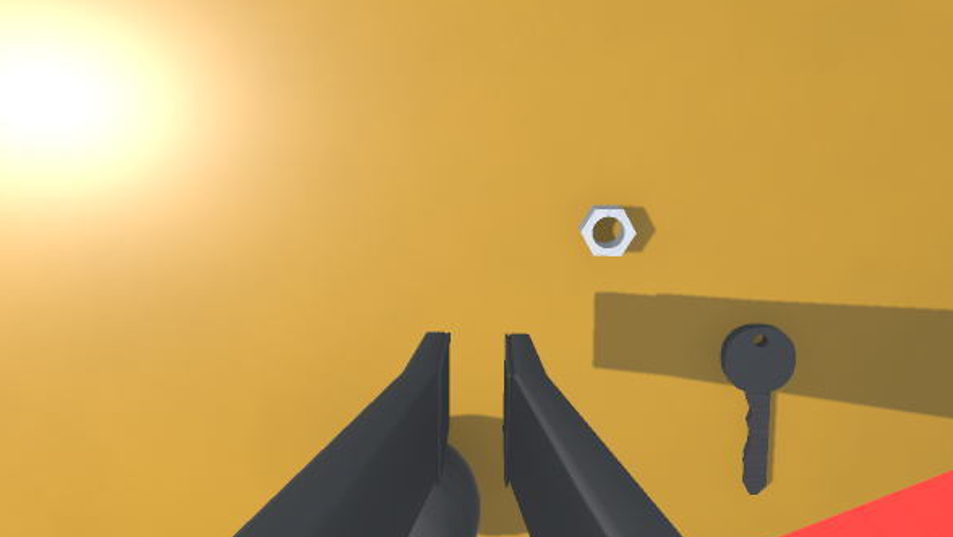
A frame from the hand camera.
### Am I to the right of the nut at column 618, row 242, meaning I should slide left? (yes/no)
No.

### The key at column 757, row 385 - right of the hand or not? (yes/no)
Yes.

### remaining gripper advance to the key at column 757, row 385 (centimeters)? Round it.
4 centimeters or so.

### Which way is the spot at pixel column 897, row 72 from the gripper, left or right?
Easy: right.

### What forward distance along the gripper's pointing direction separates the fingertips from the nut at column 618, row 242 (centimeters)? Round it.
3 centimeters ahead.

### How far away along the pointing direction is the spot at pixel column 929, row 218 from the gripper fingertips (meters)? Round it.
About 0.04 meters, forward only.

